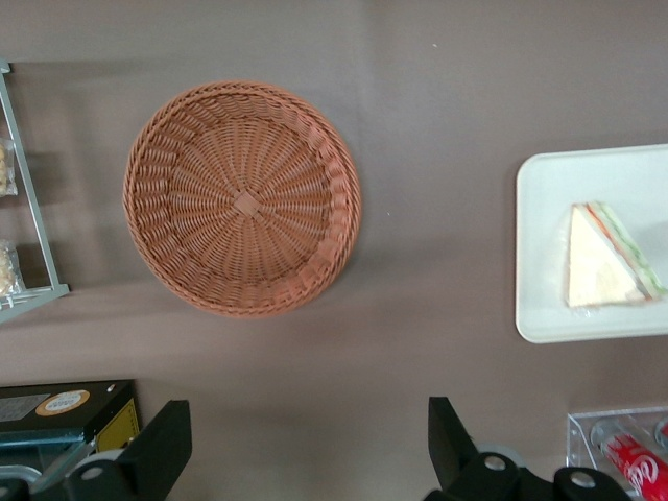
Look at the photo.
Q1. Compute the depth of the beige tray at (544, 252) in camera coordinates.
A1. 560 millimetres

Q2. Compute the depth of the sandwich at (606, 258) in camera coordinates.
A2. 560 millimetres

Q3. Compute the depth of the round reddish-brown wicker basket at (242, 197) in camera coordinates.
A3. 544 millimetres

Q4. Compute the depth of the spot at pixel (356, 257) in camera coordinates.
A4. 567 millimetres

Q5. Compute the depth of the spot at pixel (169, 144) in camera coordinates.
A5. 513 millimetres

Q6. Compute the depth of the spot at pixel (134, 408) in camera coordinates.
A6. 598 millimetres

